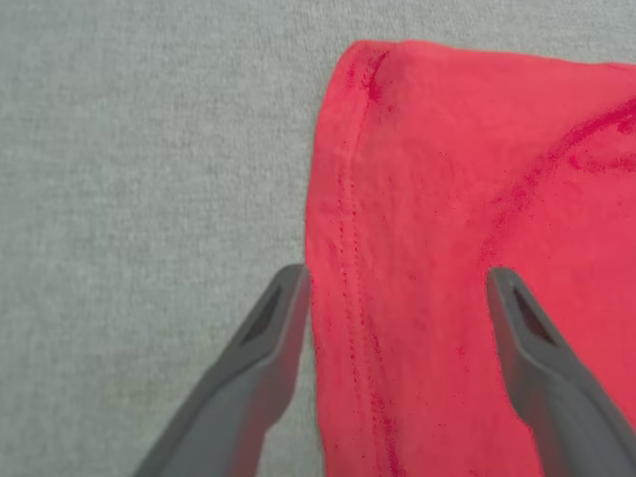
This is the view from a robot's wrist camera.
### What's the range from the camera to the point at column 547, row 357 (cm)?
7.2 centimetres

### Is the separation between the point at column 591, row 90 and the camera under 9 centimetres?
no

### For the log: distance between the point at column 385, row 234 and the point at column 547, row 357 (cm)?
9.2 centimetres

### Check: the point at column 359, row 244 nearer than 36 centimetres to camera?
yes

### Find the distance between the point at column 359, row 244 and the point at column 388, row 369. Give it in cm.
4.3 centimetres

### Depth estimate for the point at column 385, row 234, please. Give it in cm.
16.1 centimetres

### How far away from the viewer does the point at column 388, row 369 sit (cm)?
14.4 centimetres

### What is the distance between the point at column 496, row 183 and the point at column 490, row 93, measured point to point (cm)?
3.9 centimetres

